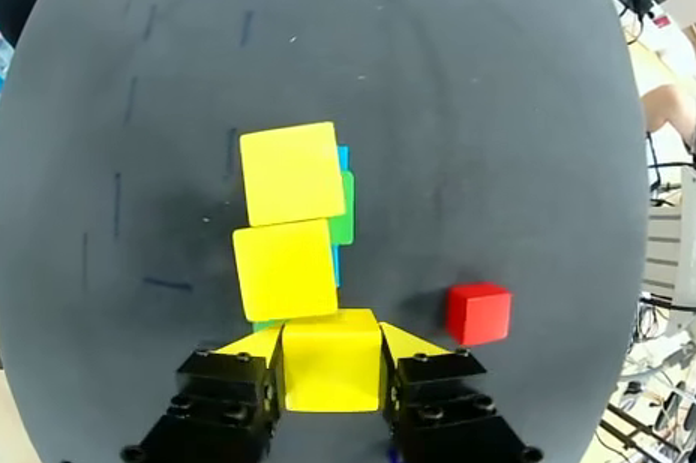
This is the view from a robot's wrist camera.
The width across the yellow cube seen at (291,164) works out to 3 cm.
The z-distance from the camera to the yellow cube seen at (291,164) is 10 cm.
